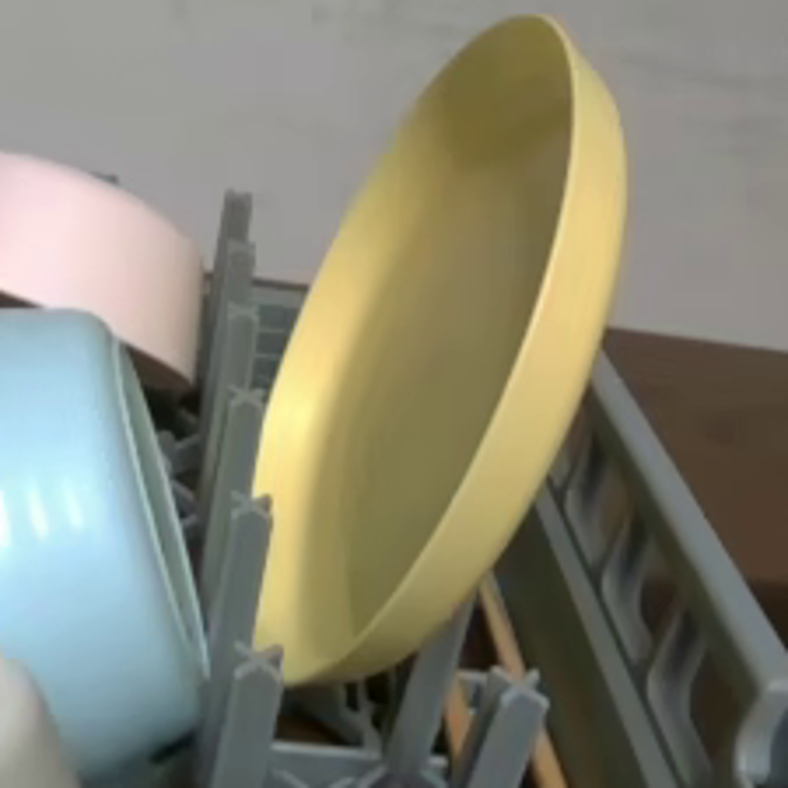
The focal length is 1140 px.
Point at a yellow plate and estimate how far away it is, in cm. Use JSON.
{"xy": [457, 302], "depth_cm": 31.0}
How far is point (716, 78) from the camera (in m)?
0.565
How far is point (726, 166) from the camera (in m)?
0.587
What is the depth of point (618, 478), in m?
0.315
